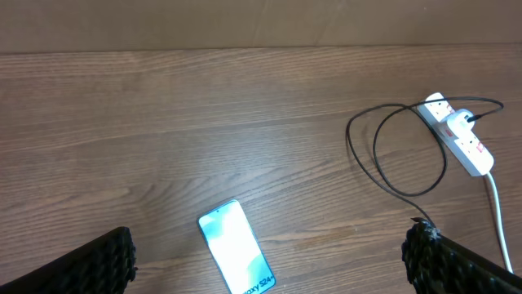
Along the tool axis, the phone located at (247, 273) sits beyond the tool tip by 23.0 centimeters.
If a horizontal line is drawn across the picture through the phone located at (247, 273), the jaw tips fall above it.
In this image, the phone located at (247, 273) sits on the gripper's left.
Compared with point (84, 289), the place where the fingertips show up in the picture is higher.
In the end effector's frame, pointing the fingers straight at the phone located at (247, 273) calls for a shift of 2.4 centimeters left and 30.8 centimeters down.
